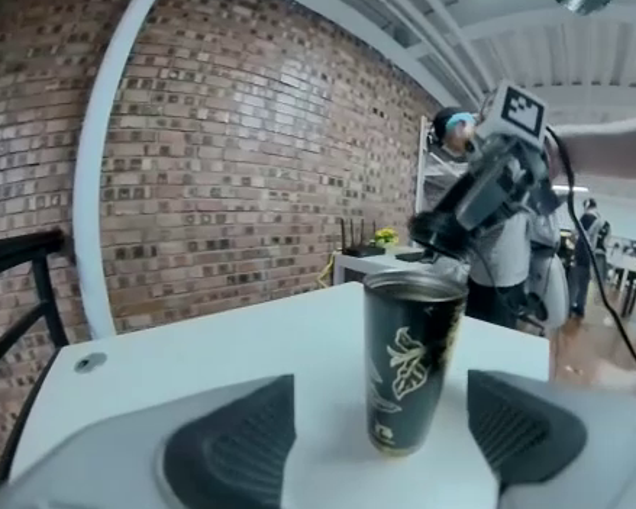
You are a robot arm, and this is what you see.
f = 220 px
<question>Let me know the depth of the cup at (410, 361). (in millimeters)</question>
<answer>158mm</answer>
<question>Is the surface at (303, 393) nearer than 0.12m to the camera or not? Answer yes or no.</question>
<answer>No</answer>
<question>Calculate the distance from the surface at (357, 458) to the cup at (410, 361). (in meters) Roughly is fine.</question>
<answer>0.14m</answer>
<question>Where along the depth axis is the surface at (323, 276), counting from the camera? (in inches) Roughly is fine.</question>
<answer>58in</answer>
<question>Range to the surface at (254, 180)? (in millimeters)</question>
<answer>1145mm</answer>
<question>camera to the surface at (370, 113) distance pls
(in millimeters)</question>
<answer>1470mm</answer>
